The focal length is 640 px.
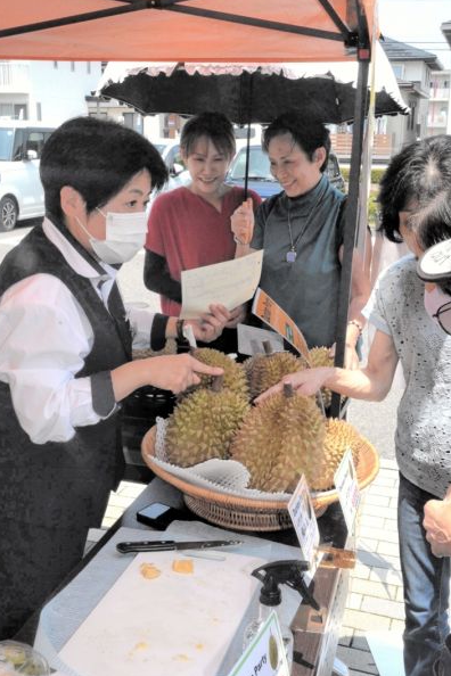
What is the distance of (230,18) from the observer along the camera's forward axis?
5.96 feet

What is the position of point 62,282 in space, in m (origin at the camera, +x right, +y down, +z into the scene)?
(-0.32, -0.11, 1.26)

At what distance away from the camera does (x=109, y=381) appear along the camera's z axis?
4.12ft

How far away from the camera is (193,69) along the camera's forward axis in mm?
2651

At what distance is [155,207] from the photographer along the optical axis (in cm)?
243

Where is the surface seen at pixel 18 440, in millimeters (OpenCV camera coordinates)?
(-420, 209, 1307)

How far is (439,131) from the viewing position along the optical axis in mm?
22392

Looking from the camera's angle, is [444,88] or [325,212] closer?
[325,212]

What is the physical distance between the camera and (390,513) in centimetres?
321

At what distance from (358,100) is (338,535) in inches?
40.2

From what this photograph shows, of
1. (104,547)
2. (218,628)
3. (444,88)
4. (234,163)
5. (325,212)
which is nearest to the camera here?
(218,628)

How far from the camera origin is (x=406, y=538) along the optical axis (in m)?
1.71

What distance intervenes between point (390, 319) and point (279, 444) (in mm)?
605

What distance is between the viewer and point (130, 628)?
1.01m

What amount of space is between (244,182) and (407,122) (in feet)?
8.48

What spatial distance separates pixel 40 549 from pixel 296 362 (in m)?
0.74

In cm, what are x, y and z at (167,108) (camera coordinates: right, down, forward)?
(-29, -114, 318)

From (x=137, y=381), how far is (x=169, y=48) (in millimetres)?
1476

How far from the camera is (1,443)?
4.31 ft

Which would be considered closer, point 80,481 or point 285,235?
point 80,481

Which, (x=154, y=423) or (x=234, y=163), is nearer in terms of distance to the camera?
(x=154, y=423)

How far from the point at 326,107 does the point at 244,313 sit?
4.74 ft

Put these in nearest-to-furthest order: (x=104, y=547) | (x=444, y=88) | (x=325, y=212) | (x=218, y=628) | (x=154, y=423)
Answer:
(x=218, y=628) < (x=104, y=547) < (x=154, y=423) < (x=325, y=212) < (x=444, y=88)
